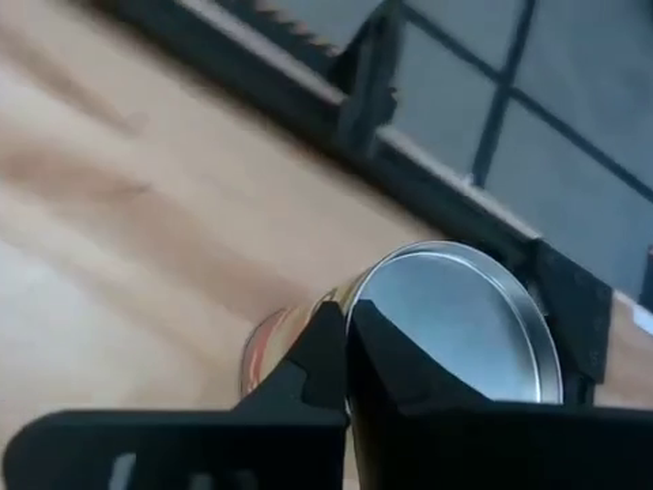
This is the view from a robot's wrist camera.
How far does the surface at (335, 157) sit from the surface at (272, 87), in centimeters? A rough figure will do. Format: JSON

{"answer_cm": 5}

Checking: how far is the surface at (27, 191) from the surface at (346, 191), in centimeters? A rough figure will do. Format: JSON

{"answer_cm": 15}

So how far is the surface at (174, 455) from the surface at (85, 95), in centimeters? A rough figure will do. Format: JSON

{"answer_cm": 21}

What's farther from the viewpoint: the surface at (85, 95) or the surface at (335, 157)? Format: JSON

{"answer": "surface at (335, 157)"}

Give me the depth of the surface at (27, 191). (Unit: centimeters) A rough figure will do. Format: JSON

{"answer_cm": 17}

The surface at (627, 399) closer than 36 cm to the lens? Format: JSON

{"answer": true}

